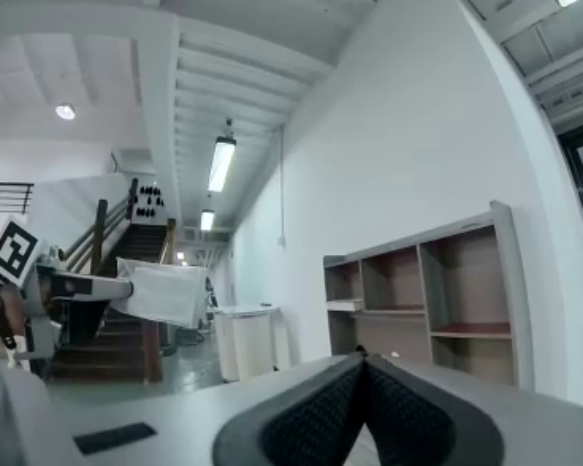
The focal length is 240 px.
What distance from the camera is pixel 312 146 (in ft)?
5.905

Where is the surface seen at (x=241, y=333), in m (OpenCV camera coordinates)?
(-0.428, 0.797, 1.903)

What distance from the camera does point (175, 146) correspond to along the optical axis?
2990 millimetres

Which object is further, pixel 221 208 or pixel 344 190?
pixel 221 208

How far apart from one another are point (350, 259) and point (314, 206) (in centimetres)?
72.8

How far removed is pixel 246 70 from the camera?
1.920m

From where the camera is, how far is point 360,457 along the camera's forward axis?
45.1 centimetres

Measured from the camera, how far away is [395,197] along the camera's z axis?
0.956 metres

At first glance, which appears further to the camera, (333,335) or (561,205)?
(333,335)

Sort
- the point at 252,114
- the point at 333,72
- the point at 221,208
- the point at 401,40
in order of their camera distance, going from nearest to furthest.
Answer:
the point at 401,40, the point at 333,72, the point at 252,114, the point at 221,208

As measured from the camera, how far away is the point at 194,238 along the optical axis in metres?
5.070

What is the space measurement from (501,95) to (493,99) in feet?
0.097

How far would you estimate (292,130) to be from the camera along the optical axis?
2.298m

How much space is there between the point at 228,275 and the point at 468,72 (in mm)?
5070

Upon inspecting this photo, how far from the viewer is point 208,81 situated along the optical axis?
204.3 centimetres

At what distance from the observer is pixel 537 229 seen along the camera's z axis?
0.413 metres

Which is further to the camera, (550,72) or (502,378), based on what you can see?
(550,72)

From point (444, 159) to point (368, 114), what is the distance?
0.605 metres

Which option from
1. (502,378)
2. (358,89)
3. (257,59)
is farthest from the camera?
(257,59)

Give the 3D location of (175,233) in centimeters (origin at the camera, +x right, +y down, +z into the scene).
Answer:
(-226.9, 0.9, 472.5)

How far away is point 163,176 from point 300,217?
7.761 feet

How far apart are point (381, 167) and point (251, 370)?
1.787 metres

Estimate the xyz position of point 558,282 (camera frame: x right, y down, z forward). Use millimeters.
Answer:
(657, 130, 349)
